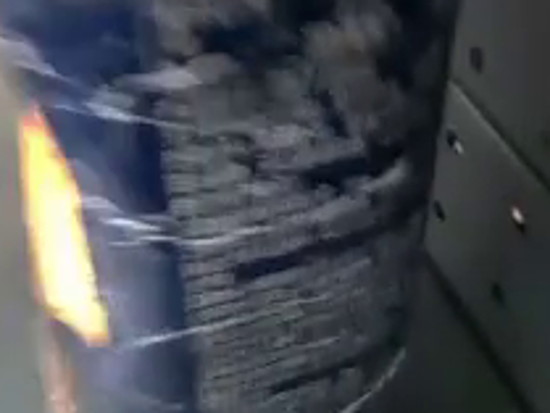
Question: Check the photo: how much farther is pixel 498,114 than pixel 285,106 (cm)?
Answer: 11.8

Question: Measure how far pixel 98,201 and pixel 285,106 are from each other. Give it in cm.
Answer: 2.2

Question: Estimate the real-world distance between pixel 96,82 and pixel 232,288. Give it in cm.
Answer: 3.2

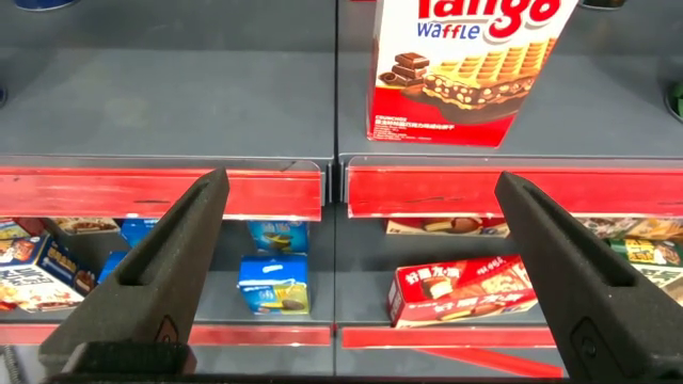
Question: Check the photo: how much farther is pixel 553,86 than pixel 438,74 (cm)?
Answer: 9.2

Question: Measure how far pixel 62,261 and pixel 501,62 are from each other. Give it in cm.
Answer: 62.1

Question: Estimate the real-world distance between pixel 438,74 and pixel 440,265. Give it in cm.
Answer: 37.0

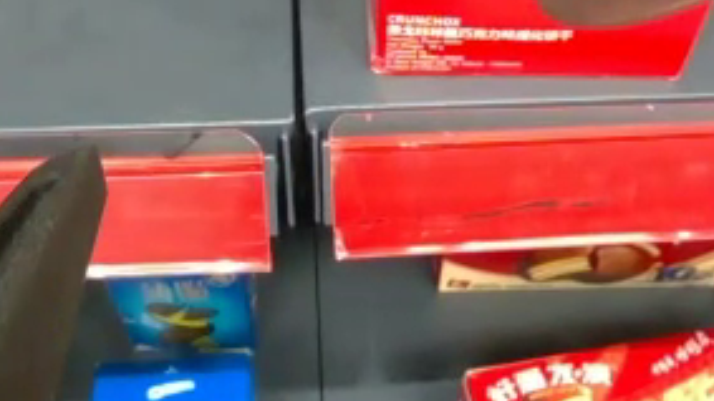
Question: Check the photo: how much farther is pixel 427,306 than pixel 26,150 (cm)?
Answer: 39.0

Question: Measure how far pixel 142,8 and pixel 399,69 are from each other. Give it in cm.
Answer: 9.3

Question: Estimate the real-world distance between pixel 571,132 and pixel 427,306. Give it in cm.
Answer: 40.4

